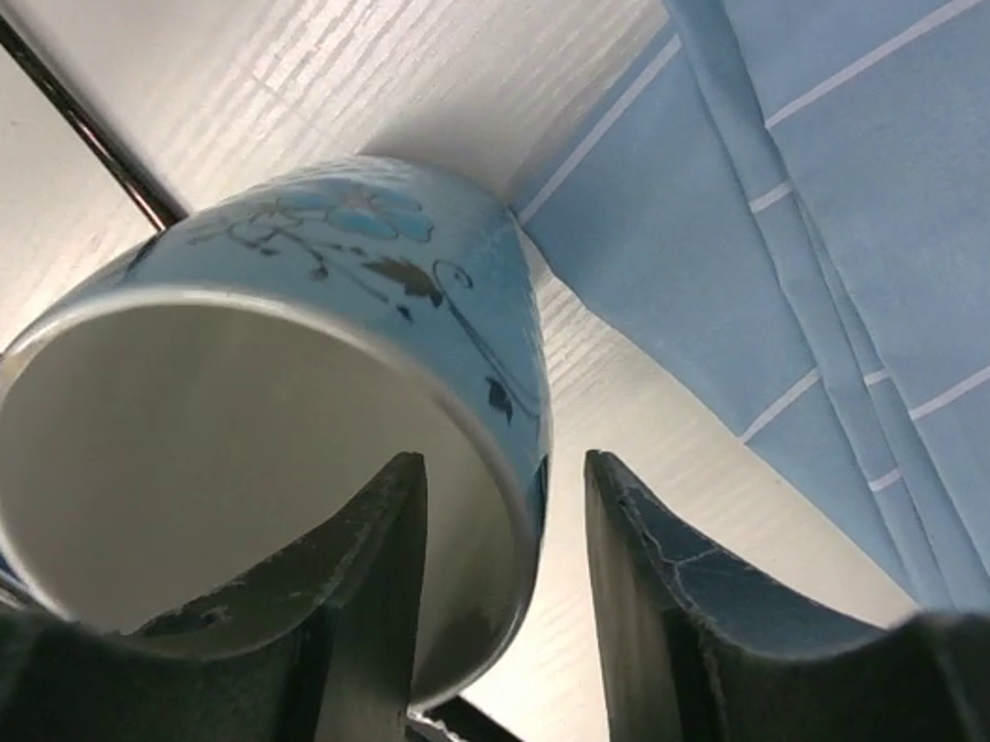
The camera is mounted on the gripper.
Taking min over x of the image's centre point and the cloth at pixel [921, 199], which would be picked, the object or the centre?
The centre.
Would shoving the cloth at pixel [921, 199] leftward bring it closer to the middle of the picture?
Yes.
